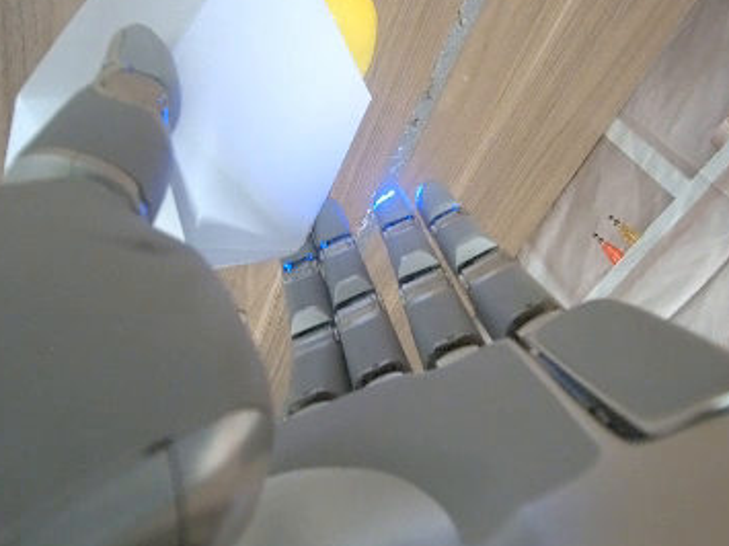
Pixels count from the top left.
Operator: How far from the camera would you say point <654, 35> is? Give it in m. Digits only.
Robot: 0.460
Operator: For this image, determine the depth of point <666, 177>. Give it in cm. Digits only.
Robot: 46.8
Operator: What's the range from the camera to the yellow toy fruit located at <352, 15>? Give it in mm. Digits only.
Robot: 275
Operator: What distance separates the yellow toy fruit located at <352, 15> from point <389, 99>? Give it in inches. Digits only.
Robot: 4.3
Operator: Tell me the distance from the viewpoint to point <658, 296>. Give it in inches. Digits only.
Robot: 18.5
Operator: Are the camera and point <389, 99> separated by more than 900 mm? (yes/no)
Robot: no
